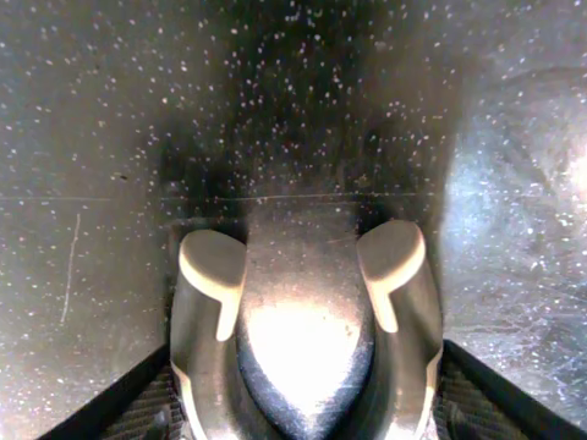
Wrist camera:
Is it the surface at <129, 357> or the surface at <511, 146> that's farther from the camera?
the surface at <129, 357>

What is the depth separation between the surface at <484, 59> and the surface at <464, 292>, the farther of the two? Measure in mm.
approx. 22 mm

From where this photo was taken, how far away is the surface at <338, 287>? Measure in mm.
approx. 88 mm

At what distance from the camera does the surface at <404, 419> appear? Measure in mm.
approx. 87 mm

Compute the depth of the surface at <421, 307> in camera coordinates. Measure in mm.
approx. 80 mm

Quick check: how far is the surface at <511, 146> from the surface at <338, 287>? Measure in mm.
approx. 45 mm

